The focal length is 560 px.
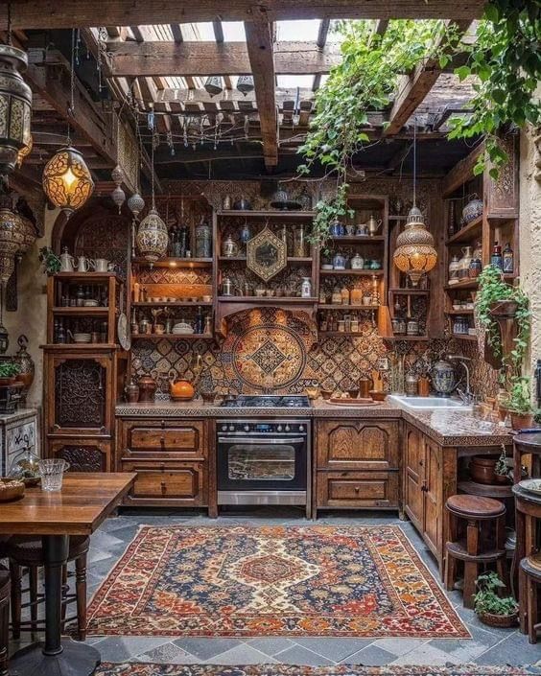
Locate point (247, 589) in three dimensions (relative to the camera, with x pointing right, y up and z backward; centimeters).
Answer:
(-14, -162, -358)

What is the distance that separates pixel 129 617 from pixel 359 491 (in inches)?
94.2

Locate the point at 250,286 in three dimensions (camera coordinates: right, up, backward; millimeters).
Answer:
(-202, 533, -5734)

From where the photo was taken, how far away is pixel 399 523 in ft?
15.9

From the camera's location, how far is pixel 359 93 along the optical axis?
3.78 meters

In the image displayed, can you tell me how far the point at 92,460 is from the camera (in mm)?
5062

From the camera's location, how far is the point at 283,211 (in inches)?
216

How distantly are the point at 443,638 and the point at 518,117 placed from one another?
268 centimetres

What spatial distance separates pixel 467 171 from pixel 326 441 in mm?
2647

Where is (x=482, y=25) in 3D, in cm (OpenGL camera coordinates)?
(113, 166, -295)

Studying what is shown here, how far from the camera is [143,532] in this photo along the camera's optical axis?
15.2 ft

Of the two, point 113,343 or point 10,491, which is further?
point 113,343

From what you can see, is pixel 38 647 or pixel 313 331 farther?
pixel 313 331

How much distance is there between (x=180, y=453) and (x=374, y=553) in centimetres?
190

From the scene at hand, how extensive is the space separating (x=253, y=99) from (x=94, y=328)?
8.88 feet

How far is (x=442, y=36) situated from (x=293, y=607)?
334 centimetres

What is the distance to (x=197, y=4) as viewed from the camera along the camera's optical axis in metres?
2.27

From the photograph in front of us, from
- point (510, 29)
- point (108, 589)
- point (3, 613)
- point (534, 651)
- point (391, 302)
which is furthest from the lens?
point (391, 302)

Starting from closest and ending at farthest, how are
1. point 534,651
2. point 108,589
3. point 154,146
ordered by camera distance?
point 534,651 < point 108,589 < point 154,146

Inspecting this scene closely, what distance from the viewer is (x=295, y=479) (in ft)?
16.3

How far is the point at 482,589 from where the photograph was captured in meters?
3.36

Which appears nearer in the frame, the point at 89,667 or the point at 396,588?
the point at 89,667

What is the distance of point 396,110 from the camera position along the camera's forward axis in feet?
12.9
